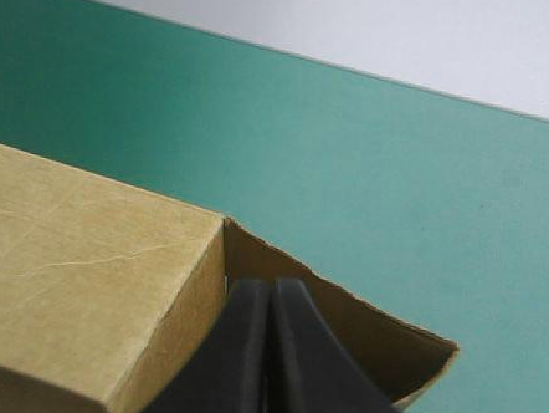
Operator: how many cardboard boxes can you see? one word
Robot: One
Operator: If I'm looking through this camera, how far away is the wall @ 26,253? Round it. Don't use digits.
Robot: Twenty-one centimetres
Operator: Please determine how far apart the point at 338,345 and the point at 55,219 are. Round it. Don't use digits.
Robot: Sixteen centimetres
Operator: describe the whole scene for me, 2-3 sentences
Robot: A brown cardboard box sits at the lower left, with a flap or side sticking out to the right. Dark, blurry gripper fingers come up from the bottom edge in front of it. Behind is a plain green surface, with a pale area across the top right.
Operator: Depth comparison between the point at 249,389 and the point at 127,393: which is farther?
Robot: The point at 127,393
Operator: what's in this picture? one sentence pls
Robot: A close view of a brown cardboard box with dark gripper fingers in front of it and a green surface behind.
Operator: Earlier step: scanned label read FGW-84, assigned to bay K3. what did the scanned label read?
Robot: The scanned label read FGW-84.
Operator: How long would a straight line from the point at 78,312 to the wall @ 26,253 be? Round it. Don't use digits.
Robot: Three centimetres
